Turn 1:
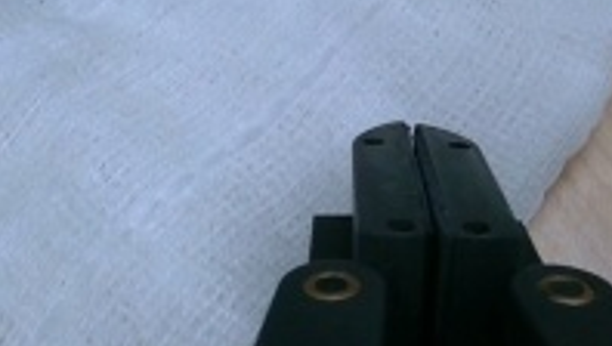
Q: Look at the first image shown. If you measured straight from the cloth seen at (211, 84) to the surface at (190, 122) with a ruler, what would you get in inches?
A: 0.4in
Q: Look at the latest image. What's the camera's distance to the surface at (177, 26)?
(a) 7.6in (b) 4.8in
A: b
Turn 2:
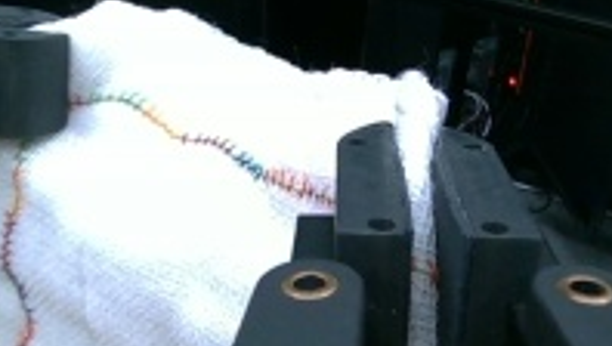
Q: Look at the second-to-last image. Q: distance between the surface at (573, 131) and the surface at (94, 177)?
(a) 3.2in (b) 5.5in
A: a
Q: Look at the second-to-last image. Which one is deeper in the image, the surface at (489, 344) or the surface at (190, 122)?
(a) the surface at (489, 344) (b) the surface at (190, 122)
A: b
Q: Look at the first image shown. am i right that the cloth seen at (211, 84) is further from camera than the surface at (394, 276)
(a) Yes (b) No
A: a
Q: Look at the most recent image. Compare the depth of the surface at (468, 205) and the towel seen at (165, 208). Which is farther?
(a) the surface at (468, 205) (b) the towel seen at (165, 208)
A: b
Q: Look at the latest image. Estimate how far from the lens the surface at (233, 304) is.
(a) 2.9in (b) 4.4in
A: b
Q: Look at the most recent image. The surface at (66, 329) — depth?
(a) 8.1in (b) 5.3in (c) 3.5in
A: b
